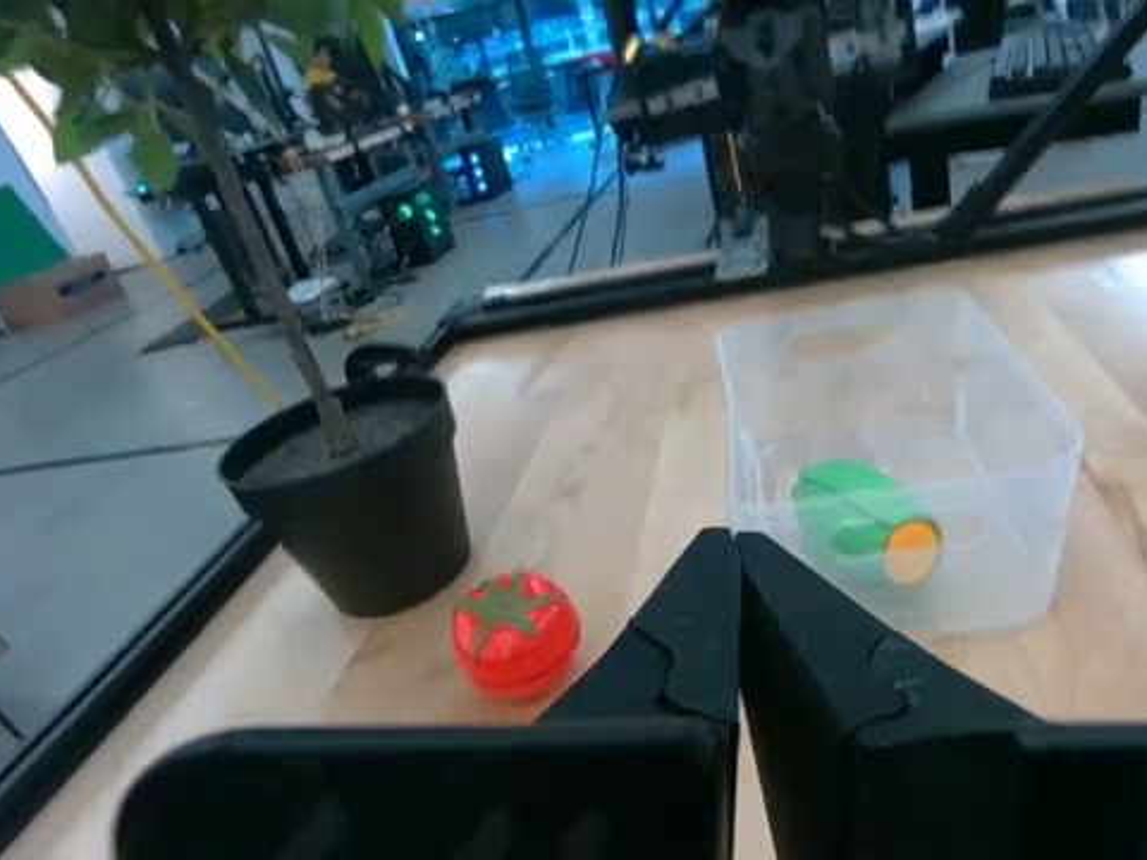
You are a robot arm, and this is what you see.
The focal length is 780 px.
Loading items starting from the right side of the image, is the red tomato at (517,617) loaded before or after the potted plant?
Before.

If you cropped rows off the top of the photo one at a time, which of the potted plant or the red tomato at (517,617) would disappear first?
The potted plant.

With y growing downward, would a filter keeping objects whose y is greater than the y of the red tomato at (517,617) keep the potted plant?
No.

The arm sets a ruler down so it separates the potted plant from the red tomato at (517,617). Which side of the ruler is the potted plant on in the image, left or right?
Left.

